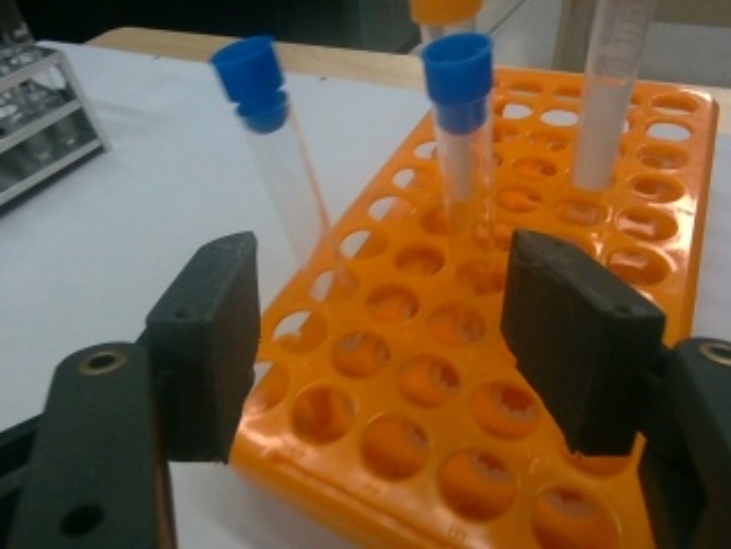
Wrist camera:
which of the spot at [371, 163] and the spot at [444, 323] does the camera see from farther away The spot at [371, 163]
So is the spot at [451, 353] further from the camera than 3.3 in, would you say? Yes
Verify: the spot at [124, 88] has smaller depth from the camera than the spot at [421, 165]. No
How far away does the spot at [357, 433] sit from the point where this was shot? I need it in inches. A rough figure will do. Approximately 5 in
Can you tell how far the spot at [108, 97] is from the camera? I need it in inches. A rough figure will do. Approximately 17 in
Estimate the real-world distance between the spot at [357, 433] and the spot at [124, 88]. I need it in inches. A rough figure will do. Approximately 17 in
